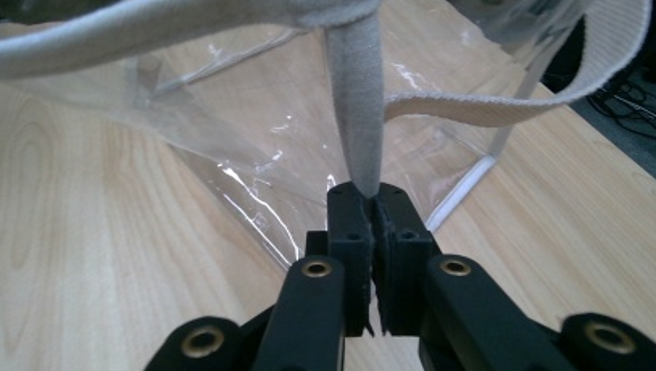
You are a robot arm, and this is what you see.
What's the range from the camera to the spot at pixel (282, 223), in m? 0.239 m
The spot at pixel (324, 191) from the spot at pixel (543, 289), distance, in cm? 16.3 cm
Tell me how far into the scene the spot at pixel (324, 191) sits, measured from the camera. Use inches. 10.2 in
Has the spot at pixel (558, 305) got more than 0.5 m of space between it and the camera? No
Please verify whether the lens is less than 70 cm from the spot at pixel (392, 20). Yes
